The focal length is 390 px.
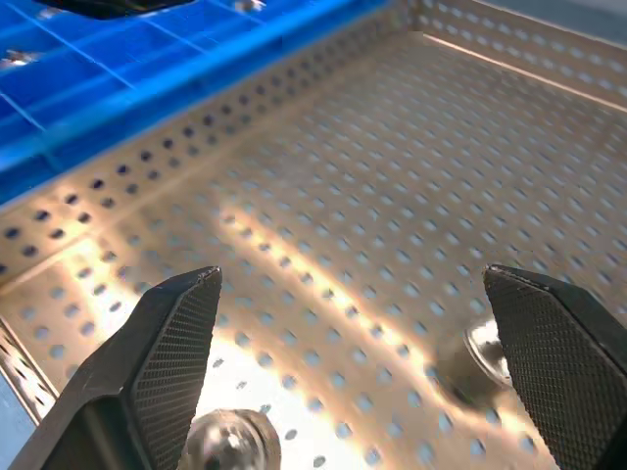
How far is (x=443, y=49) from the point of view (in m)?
0.379

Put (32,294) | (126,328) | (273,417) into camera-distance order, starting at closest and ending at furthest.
(126,328) → (273,417) → (32,294)

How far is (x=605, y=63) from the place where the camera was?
320 mm

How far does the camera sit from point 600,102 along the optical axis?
334 millimetres

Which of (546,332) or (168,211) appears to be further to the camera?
(168,211)

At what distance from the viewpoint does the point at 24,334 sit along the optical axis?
19.5 cm

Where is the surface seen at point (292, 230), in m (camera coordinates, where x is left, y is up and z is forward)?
(0.010, 0.002, 0.241)

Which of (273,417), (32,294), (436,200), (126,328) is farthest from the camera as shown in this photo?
(436,200)

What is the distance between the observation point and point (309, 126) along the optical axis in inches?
12.10

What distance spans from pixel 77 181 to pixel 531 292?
221mm

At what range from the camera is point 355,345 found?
196 millimetres

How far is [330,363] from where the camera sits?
7.46 inches

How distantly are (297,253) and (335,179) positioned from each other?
0.069 meters

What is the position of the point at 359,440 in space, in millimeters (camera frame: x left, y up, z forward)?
(-22, -90, 169)

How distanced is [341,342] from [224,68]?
0.196 metres

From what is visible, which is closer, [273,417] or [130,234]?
[273,417]

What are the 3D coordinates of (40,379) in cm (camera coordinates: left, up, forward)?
(12.5, -6.8, 17.9)

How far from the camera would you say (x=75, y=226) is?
224 mm

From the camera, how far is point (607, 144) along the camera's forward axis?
0.308 metres

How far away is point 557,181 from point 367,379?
0.693 ft

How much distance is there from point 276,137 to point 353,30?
12.4 cm

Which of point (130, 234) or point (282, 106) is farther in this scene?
point (282, 106)

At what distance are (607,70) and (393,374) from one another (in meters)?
0.323
